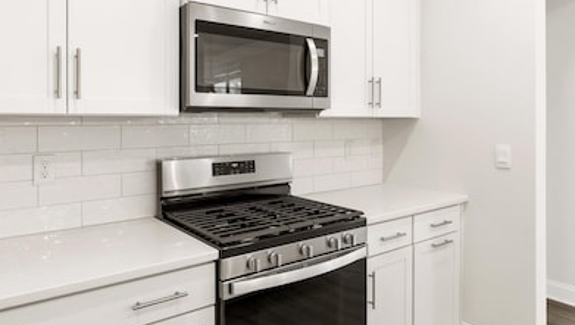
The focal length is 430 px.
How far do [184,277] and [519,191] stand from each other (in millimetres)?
1928

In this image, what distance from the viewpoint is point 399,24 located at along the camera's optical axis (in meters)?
2.76

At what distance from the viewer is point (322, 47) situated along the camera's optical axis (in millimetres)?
2200

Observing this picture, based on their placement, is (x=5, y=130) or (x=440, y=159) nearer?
(x=5, y=130)

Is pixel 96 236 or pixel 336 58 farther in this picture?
pixel 336 58

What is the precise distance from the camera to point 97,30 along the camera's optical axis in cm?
162

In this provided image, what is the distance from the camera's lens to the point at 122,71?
5.54 feet

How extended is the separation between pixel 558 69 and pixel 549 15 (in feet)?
1.47

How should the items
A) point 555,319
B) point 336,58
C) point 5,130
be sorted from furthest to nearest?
point 555,319, point 336,58, point 5,130

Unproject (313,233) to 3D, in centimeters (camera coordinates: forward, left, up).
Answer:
(186, -11, -29)

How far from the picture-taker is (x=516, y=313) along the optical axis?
99.1 inches

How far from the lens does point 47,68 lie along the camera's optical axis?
5.03 ft

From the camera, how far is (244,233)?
172cm

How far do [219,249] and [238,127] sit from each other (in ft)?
3.15

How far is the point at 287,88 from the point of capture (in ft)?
6.93

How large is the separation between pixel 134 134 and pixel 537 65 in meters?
2.16

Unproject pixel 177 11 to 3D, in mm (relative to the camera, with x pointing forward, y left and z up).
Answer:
(1812, 473, 652)

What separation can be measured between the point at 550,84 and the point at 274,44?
8.16 feet

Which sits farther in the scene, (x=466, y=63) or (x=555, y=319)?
(x=555, y=319)

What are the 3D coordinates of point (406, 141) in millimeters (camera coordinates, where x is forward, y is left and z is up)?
(3050, -843, 152)

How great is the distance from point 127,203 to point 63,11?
89cm

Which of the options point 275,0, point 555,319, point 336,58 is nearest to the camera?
point 275,0

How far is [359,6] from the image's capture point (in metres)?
2.55
